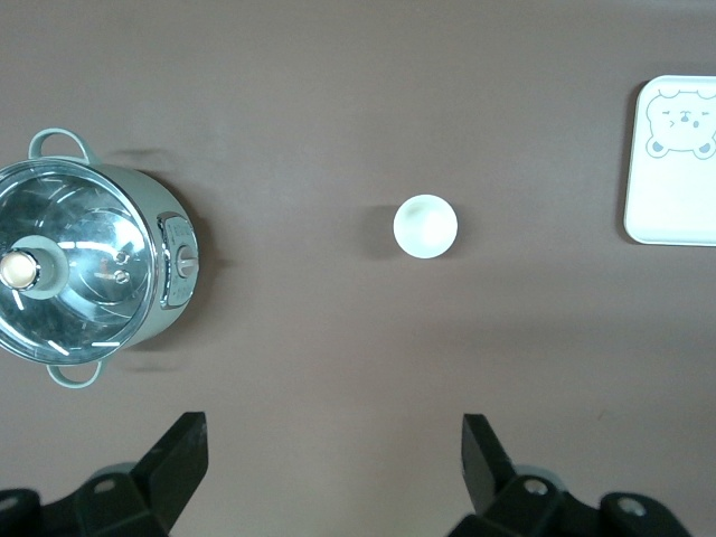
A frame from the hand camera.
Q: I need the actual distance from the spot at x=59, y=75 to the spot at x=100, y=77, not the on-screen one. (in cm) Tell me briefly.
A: Around 5.7 cm.
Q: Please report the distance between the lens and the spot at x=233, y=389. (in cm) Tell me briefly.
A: Estimated at 64.7 cm.
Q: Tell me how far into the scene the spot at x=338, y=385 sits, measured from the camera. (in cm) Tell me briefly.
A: Approximately 64.0 cm.
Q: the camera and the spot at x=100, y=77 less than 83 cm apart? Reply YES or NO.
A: YES
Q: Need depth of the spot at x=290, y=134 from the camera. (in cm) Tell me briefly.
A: The depth is 59.9 cm.
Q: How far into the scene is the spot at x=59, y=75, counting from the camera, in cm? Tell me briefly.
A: About 60.0 cm.
